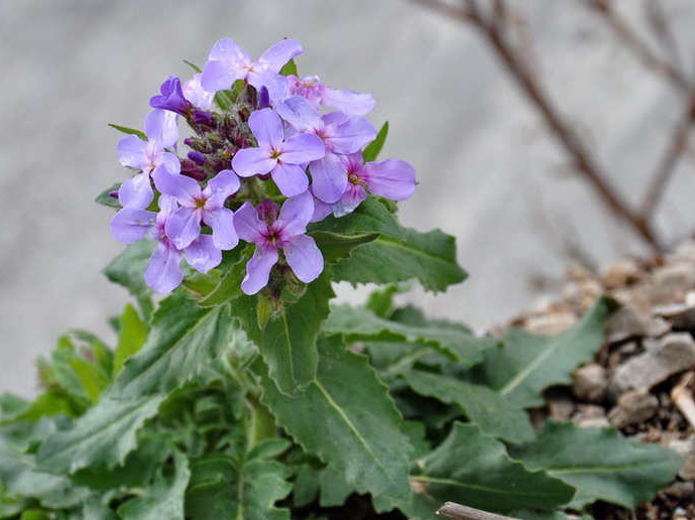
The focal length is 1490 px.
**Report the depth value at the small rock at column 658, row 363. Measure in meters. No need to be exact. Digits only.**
0.32

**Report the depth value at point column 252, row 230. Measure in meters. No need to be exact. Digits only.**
0.25

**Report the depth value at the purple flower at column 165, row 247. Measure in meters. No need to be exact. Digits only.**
0.26

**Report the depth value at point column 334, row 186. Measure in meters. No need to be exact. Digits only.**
0.25

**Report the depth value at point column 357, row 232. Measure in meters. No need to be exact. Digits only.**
0.25

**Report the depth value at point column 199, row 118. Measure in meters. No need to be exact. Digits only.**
0.26

